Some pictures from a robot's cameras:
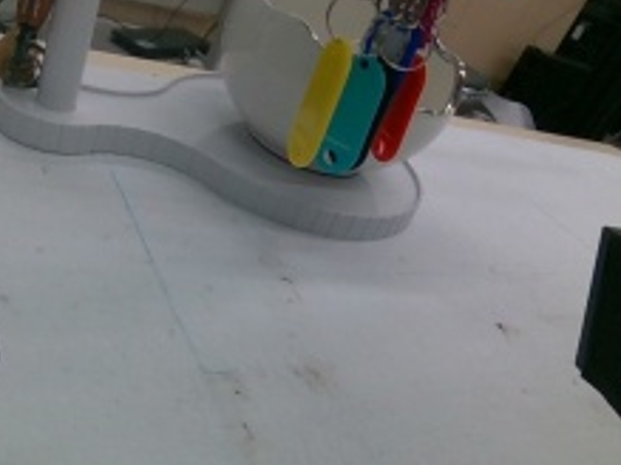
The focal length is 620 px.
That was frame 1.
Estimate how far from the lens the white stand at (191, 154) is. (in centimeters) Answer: 31 cm
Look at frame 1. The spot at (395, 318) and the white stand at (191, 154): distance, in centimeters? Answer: 13 cm
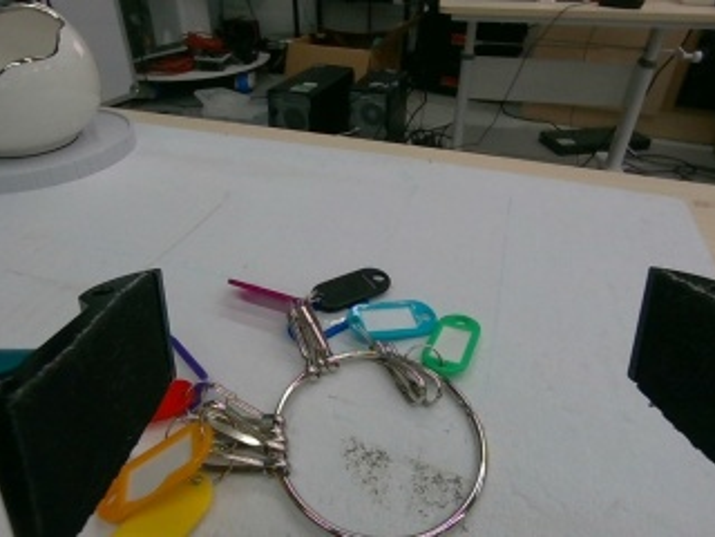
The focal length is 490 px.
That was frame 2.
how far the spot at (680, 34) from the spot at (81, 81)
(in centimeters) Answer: 242 cm
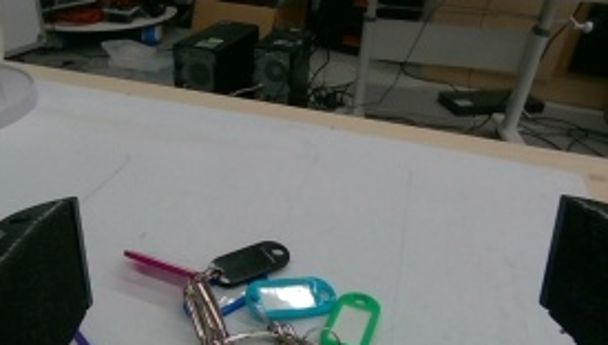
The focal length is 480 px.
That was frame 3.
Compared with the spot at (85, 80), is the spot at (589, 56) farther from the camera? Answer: Yes
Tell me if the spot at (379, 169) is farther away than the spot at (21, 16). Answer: No
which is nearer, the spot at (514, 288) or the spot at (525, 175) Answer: The spot at (514, 288)
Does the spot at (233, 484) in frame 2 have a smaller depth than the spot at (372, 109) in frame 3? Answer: Yes
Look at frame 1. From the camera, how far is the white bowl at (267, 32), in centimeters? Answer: 30 cm
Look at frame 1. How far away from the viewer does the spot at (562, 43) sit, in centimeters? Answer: 339 cm
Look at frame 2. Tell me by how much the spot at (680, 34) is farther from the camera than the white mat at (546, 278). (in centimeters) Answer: 175 cm
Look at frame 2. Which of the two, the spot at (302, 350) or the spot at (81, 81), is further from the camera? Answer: The spot at (81, 81)
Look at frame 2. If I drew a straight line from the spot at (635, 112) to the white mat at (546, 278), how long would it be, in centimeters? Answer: 172 cm
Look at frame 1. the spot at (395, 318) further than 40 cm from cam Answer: No
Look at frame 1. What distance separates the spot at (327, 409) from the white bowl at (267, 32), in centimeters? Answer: 18 cm
